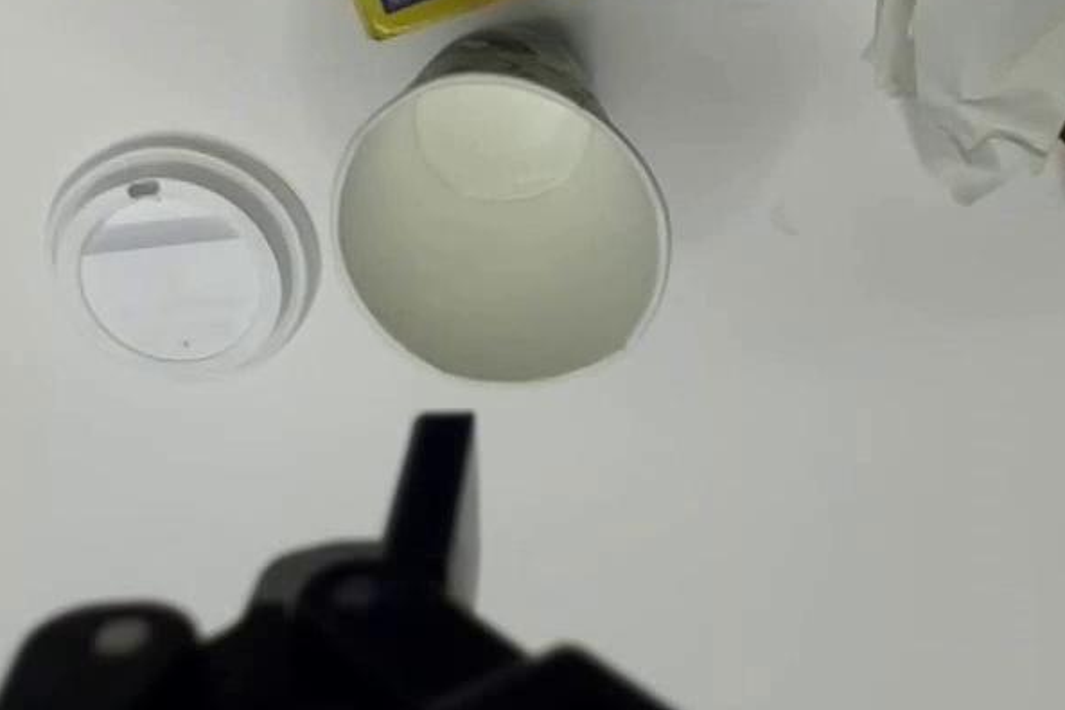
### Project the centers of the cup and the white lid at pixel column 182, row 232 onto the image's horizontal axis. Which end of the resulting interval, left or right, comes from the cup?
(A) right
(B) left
(A)

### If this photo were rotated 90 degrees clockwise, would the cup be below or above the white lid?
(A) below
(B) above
(A)

